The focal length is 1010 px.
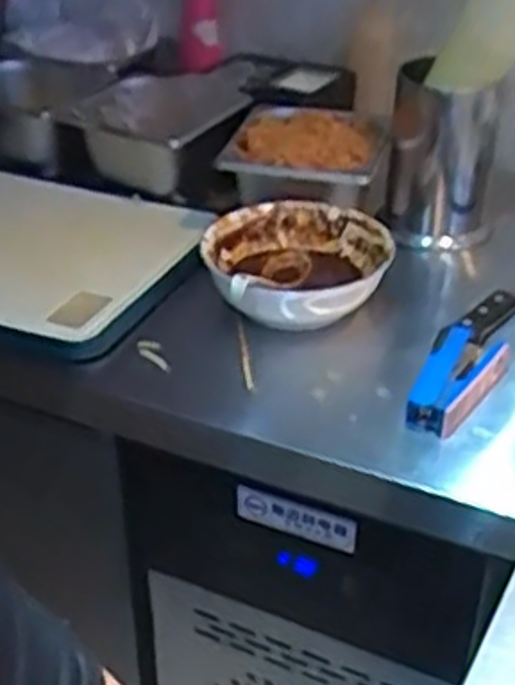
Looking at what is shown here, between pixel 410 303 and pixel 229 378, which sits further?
pixel 410 303

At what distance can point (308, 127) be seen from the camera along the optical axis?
1075 mm

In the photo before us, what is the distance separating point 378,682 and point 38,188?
27.07 inches

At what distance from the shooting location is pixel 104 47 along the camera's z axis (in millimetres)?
1307

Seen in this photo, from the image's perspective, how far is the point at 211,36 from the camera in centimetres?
124.8

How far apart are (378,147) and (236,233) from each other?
18.7cm

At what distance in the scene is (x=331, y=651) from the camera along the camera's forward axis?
93.7cm

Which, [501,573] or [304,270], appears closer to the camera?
[501,573]

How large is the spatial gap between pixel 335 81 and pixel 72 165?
0.309 meters

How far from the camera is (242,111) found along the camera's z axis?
1.113 meters

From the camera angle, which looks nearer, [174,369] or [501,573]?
[501,573]

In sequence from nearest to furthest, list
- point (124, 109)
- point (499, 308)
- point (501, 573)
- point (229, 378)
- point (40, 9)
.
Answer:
point (501, 573), point (229, 378), point (499, 308), point (124, 109), point (40, 9)

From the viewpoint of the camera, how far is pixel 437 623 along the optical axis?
0.854 meters

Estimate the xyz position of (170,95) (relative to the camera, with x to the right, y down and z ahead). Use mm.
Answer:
(-94, -263, 1119)

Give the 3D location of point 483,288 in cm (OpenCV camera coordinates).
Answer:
(22.1, -5.1, 102.3)

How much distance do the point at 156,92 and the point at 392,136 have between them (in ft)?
0.871

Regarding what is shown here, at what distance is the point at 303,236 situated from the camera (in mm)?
1026

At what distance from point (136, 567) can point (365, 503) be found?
0.297 meters

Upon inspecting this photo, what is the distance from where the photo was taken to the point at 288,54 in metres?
1.235

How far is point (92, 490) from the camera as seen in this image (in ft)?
3.152

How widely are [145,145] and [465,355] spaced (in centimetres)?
42.0

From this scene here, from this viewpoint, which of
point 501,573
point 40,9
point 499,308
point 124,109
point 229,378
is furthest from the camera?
point 40,9

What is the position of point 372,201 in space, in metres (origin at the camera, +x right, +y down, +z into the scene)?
(0.120, -0.146, 1.091)
